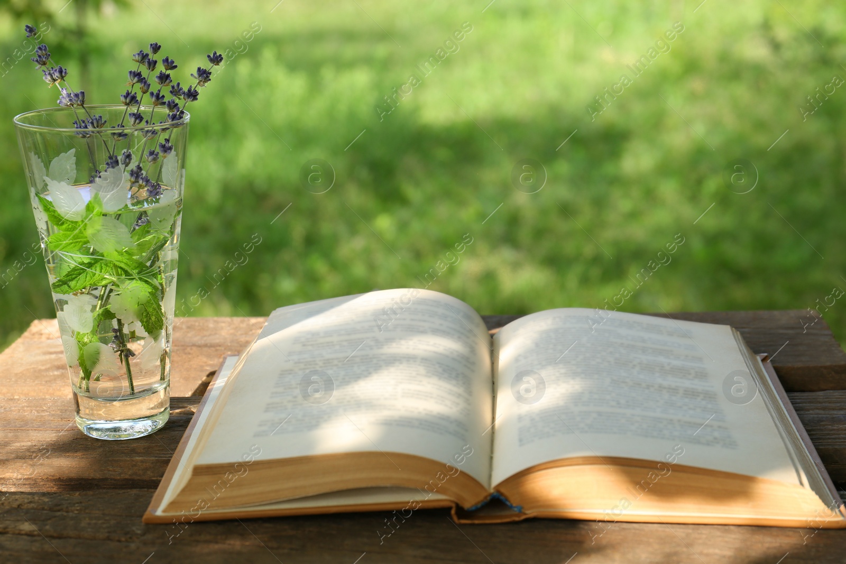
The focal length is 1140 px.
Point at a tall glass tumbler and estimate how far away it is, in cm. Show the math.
Pixel: (111, 255)
Opposite edges: (95, 107), (126, 437)
Apparent size = sqrt((126 - 95)^2 + (437 - 107)^2) = 331 px
Physical size ≈ 15.3 cm
Distance = focal length * physical size / apparent size = 1140 * 15.3 / 331 = 52.7 cm
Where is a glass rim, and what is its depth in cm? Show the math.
Pixel: (93, 131)
Opposite edges: (12, 119), (188, 119)
Apparent size = 188 - 12 = 176 px
Physical size ≈ 8.1 cm
Distance = focal length * physical size / apparent size = 1140 * 8.1 / 176 = 52.5 cm
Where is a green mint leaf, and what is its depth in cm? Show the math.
Pixel: (84, 277)
Opposite edges: (52, 287), (113, 268)
Apparent size = sqrt((113 - 52)^2 + (287 - 268)^2) = 64 px
Physical size ≈ 2.9 cm
Distance = focal length * physical size / apparent size = 1140 * 2.9 / 64 = 51.7 cm
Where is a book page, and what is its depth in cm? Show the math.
Pixel: (628, 395)
Opposite edges: (497, 375), (771, 418)
Apparent size = sqrt((771 - 497)^2 + (418 - 375)^2) = 277 px
Physical size ≈ 12.9 cm
Distance = focal length * physical size / apparent size = 1140 * 12.9 / 277 = 53.1 cm
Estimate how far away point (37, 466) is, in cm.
53.5
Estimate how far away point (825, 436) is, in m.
0.55
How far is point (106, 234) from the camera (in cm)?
50.9
